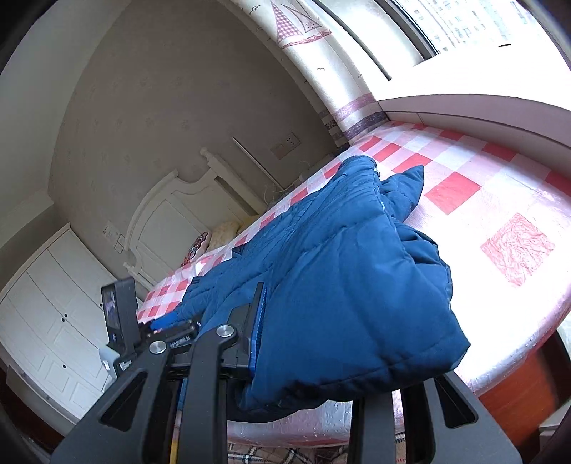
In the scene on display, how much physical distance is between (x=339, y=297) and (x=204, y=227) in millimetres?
1585

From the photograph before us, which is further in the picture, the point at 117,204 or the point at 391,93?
the point at 117,204

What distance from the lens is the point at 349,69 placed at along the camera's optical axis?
44.9cm

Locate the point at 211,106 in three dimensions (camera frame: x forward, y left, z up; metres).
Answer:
(1.130, 0.470, 0.793)

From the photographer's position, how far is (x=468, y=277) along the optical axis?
12.7cm

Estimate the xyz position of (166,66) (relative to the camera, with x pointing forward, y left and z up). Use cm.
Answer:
(95.8, 80.1, 111.2)

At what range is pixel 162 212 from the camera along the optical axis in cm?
146.8

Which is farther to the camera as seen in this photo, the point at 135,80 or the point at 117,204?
the point at 117,204

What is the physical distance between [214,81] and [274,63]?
1.241 ft

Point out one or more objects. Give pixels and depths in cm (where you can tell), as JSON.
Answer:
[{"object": "jacket", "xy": [339, 268], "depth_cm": 7.5}, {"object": "patterned rug", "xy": [285, 453]}]

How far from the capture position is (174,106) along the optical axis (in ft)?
3.65

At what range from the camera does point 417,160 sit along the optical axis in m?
0.29

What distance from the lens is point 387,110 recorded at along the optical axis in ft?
1.59

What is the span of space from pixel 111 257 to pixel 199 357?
100.42 inches

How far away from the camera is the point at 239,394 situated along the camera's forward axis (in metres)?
0.07

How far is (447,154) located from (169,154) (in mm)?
1536

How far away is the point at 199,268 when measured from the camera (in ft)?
2.59

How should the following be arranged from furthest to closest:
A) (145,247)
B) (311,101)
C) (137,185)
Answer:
(145,247), (137,185), (311,101)
